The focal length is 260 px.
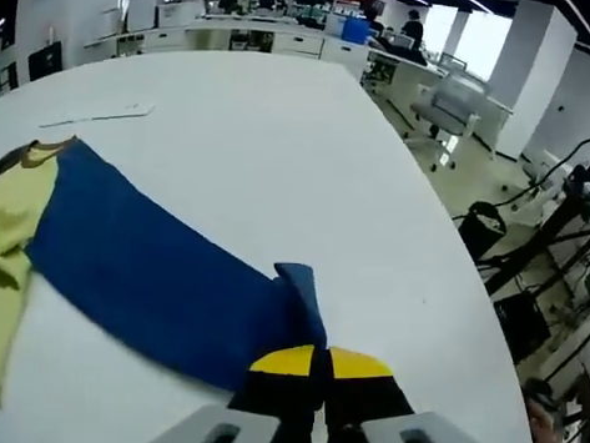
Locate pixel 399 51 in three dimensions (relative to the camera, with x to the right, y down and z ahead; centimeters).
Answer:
(93.9, -159.4, 193.8)

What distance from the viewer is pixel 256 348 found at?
151mm

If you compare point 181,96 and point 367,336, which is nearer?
point 367,336

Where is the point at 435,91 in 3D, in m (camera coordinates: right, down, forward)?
(1.313, -1.250, 2.022)

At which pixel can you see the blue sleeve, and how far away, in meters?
(154,278), 0.179 meters

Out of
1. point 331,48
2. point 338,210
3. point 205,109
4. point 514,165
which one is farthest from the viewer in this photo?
point 514,165

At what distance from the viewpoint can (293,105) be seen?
461 millimetres

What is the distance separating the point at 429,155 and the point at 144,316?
2615mm

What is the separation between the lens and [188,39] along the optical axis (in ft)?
5.678

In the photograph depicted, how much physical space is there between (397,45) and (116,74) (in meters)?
2.335

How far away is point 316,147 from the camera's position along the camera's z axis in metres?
0.359

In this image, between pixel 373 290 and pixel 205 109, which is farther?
pixel 205 109

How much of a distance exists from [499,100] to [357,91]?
3765mm

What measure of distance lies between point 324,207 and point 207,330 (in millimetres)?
168

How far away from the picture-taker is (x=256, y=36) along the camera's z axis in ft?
12.111

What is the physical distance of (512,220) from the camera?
1766 millimetres

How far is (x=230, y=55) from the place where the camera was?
2.408 ft

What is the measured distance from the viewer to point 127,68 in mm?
593
